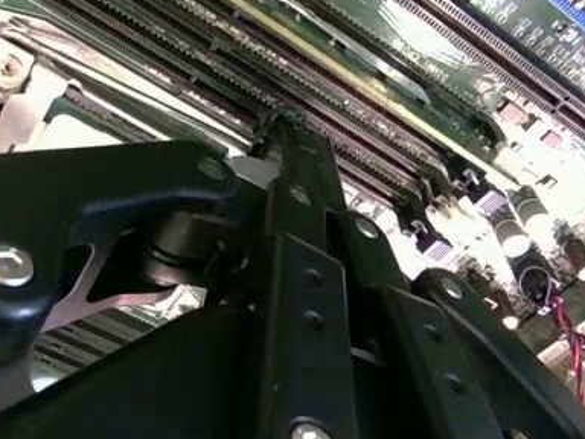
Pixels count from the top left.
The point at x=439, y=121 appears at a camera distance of 13.9 cm.
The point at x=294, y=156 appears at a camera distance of 13.9 cm.
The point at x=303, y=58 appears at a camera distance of 15.3 cm.
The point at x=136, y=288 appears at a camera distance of 10.9 cm.
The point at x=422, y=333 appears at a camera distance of 9.5 cm.
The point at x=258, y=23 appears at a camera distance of 14.6 cm.
